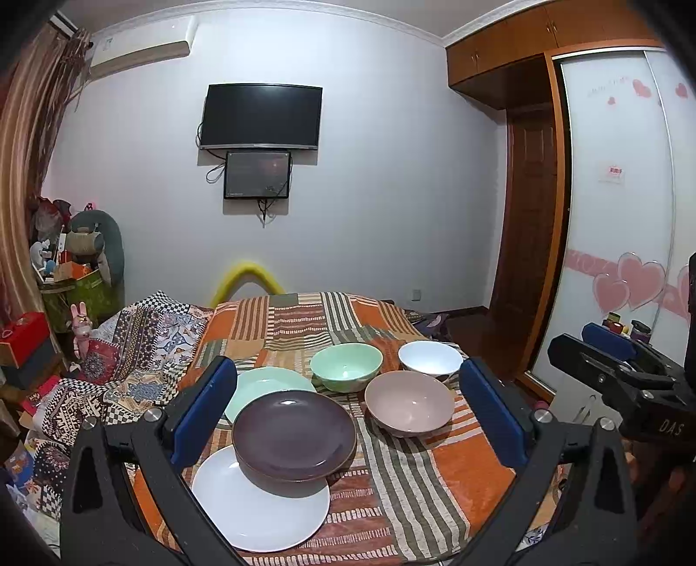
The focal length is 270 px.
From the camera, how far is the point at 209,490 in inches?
10.04

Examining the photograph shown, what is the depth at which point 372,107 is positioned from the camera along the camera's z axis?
158.7 cm

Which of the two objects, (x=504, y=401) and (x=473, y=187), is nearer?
(x=504, y=401)

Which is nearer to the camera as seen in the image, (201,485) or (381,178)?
(201,485)

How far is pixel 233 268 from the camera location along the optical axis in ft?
5.279

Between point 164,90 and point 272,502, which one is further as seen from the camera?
point 164,90

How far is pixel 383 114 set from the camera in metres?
1.628

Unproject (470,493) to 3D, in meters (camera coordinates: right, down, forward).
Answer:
(0.181, 0.316, 0.275)

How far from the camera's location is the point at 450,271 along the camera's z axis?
7.223ft

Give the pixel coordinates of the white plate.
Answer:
(261,509)

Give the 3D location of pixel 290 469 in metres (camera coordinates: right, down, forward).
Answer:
(-0.081, 0.260, 0.299)

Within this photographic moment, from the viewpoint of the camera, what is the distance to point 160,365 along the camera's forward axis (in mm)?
711

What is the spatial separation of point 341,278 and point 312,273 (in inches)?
8.44

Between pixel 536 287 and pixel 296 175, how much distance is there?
6.580 feet

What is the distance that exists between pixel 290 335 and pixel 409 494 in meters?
0.608

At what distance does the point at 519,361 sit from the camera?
5.487 feet

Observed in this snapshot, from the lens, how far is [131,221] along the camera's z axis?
1272 mm

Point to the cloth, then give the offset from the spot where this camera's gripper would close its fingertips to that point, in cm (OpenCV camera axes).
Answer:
[434,470], offset (13.4, 26.0, 19.6)

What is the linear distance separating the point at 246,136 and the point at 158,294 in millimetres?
1023
